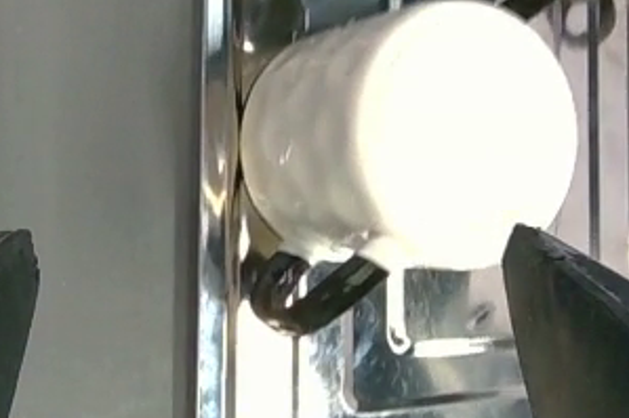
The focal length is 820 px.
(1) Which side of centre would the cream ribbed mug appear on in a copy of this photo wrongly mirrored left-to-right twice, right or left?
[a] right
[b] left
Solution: a
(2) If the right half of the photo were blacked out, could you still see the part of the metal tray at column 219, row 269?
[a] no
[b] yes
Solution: b
